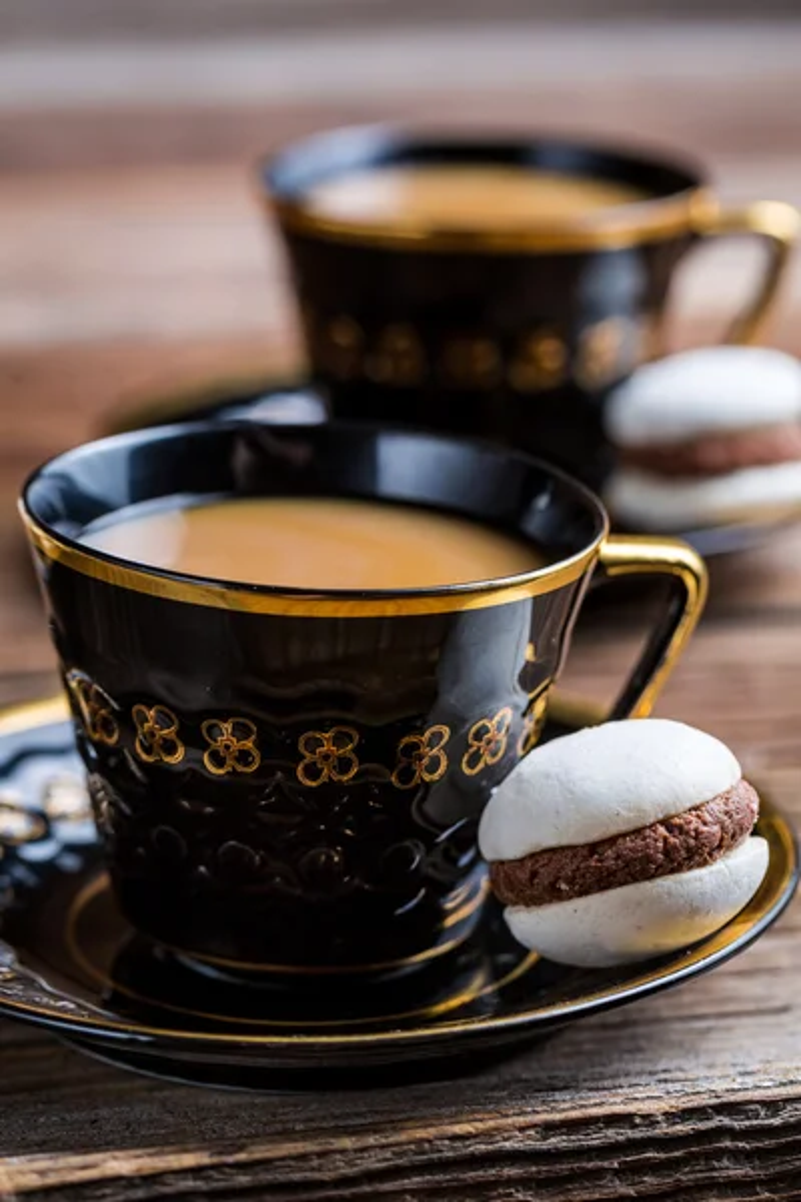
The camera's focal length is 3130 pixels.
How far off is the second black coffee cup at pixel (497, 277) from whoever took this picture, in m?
Around 0.656 metres
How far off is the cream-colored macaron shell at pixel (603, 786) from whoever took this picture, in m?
Around 0.434 metres
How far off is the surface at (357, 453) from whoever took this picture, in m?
Around 0.505 metres
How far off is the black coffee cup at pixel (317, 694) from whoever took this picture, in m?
Around 0.437 metres
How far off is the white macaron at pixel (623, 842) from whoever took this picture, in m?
Around 0.432 metres
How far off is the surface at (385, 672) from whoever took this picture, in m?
Around 0.436 metres
